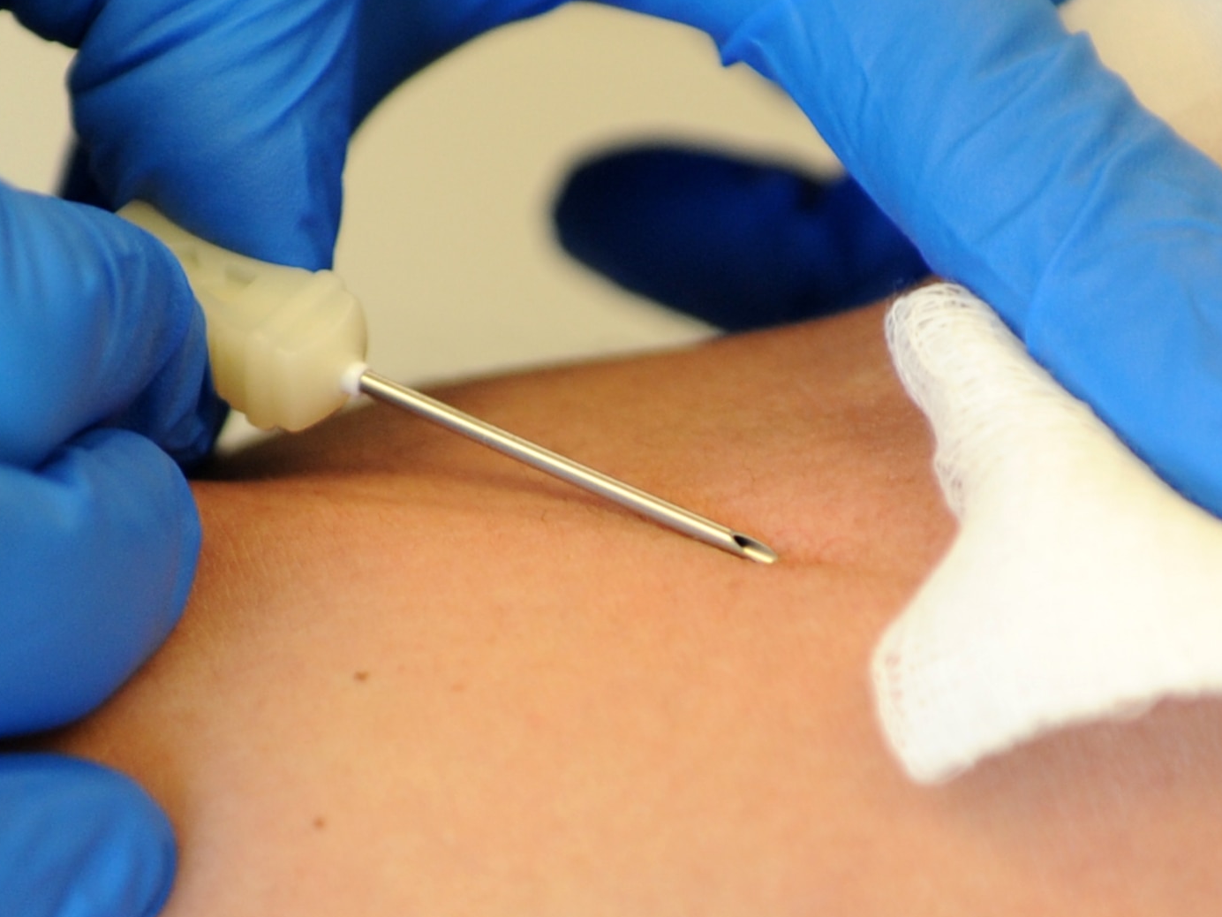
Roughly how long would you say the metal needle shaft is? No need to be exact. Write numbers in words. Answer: Three centimetres
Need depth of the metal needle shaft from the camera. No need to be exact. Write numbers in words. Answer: Fourteen centimetres
